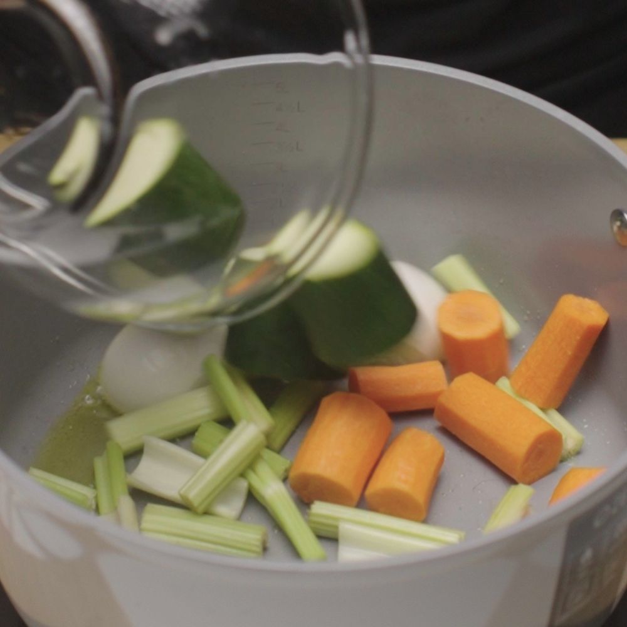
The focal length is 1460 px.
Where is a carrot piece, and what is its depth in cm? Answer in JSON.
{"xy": [500, 427], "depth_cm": 60.6}
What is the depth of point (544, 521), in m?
0.464
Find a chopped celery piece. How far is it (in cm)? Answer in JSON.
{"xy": [375, 520], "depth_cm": 57.5}
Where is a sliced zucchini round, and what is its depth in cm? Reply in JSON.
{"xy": [169, 202], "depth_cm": 54.3}
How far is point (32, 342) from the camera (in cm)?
64.8
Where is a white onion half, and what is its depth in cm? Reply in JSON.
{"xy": [155, 365], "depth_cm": 63.1}
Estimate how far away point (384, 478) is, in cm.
58.8
